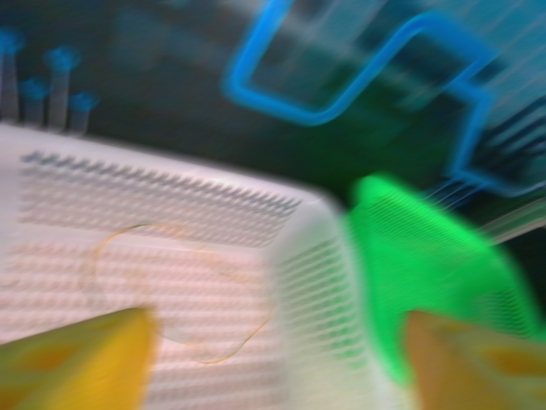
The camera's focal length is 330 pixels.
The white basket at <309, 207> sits 14.4in from the camera.
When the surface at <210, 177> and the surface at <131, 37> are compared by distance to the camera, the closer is the surface at <131, 37>.
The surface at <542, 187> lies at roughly 23.6in from the camera.
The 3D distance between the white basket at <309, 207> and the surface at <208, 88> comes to 6.3in.
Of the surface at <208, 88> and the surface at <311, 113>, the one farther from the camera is the surface at <311, 113>.
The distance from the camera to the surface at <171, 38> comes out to 10.5in.
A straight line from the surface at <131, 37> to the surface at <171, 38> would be 1.2in long.
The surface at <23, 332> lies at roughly 10.2in from the camera.
